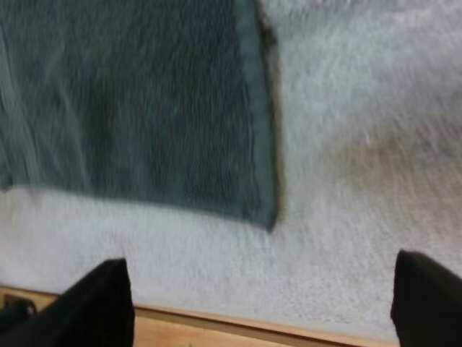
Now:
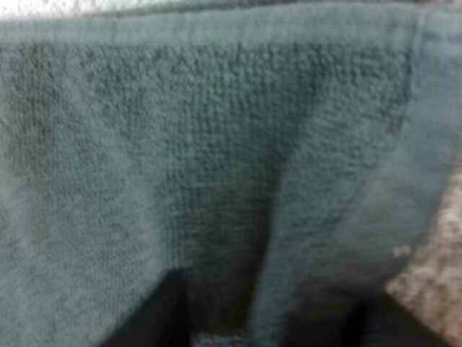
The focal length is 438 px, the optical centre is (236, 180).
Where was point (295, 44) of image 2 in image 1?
out of view
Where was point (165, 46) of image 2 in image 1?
out of view
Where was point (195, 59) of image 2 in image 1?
out of view
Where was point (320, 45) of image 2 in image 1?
out of view
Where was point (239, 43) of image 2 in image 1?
out of view
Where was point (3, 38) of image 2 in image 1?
out of view
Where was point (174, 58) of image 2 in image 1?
out of view
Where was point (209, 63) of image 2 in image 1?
out of view
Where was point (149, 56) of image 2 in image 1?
out of view
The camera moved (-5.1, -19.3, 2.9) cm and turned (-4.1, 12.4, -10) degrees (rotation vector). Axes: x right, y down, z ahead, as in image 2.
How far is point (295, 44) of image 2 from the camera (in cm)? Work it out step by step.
Match in image 1: out of view, so can't triangulate
Depth by eye ~ 10.7 cm
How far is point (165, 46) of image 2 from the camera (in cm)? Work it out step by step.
Match in image 1: out of view, so can't triangulate
Depth by eye ~ 11.7 cm
